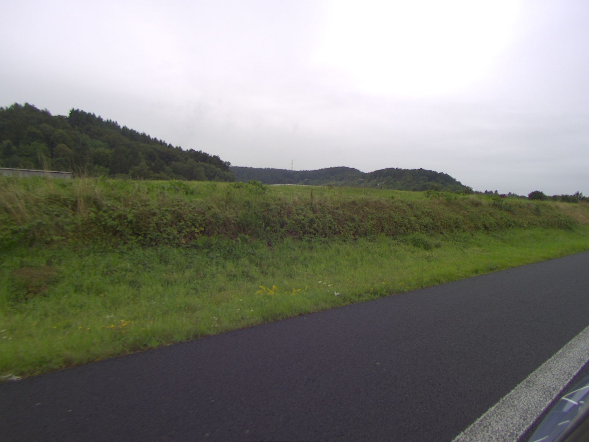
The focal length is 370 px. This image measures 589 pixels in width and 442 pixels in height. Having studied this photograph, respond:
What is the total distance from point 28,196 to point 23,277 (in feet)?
8.71

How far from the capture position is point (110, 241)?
8301 mm

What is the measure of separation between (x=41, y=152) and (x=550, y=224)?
35008 millimetres

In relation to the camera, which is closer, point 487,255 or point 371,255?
point 371,255

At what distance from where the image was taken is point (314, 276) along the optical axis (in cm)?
918

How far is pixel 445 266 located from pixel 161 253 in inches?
322

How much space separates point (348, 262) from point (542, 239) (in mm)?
19868

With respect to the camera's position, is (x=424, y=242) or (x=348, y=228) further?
(x=424, y=242)

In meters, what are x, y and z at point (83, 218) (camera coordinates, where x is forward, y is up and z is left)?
(8.07, 0.05, 4.77)

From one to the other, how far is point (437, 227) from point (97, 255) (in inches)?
626

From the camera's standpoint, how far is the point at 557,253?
1668 centimetres

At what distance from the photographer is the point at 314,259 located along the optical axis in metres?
10.8

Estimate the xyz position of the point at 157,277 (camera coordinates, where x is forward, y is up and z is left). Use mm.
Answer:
(7468, -1124, 2838)

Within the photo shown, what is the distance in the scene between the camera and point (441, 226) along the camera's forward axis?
18.9 metres

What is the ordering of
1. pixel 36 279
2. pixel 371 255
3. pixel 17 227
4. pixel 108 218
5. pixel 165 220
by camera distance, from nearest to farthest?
pixel 36 279 < pixel 17 227 < pixel 108 218 < pixel 165 220 < pixel 371 255

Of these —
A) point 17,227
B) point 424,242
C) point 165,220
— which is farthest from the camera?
point 424,242

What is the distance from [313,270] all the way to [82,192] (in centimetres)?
607

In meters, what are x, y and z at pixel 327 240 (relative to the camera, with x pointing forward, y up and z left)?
(12.78, -0.65, -1.14)

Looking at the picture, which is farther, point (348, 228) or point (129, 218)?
point (348, 228)

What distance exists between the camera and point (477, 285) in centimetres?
848

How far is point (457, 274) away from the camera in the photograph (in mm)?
10077

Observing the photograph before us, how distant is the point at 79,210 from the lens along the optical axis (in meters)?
8.20

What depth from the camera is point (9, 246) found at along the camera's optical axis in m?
6.82
